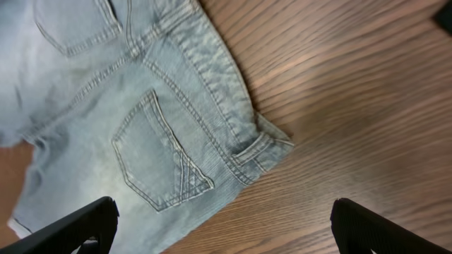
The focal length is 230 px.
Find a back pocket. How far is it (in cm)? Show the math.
Pixel: (162, 175)
Edges: (126, 116), (181, 201)
Apparent size = sqrt((181 - 126)^2 + (201 - 116)^2) = 101 px
True size ≈ 13.1 cm
Depth = focal length * true size / apparent size = 230 * 13.1 / 101 = 29.8 cm
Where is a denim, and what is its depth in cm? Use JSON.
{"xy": [126, 102], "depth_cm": 29.4}
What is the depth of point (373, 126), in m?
0.200
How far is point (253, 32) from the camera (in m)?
0.221
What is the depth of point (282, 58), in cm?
21.6
